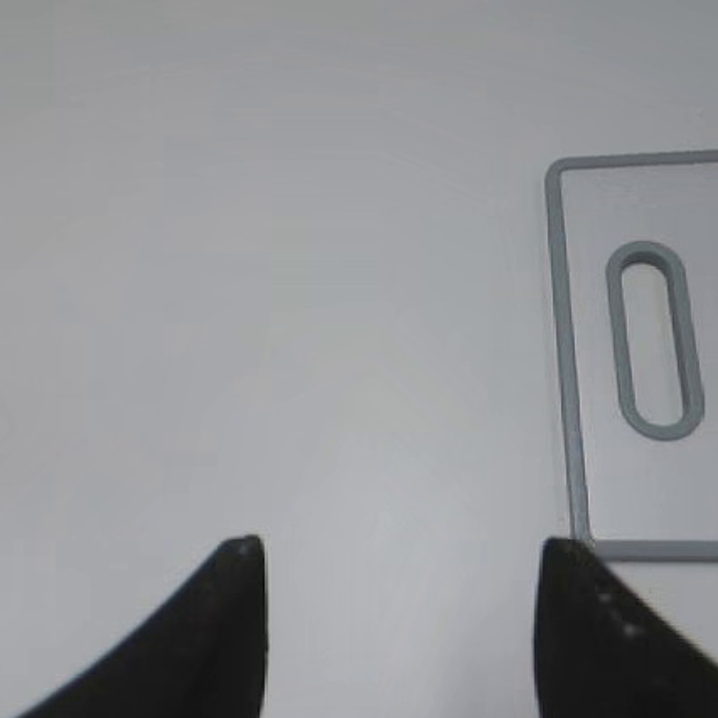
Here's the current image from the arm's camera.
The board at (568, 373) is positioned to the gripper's right.
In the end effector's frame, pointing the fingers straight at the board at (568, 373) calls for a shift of 9.0 cm right and 7.2 cm down.
